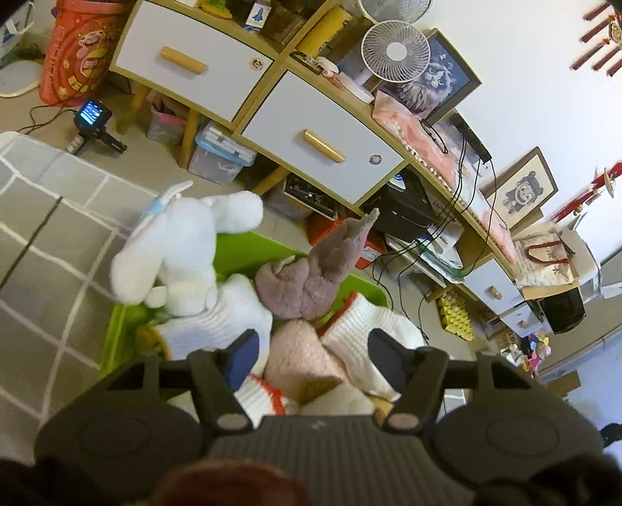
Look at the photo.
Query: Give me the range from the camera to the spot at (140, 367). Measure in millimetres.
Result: 79 mm
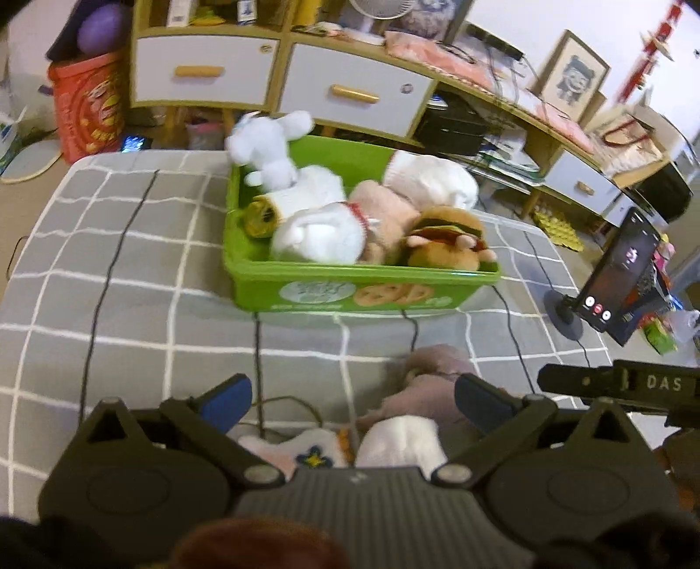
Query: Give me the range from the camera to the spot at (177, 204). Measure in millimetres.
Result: 298 mm
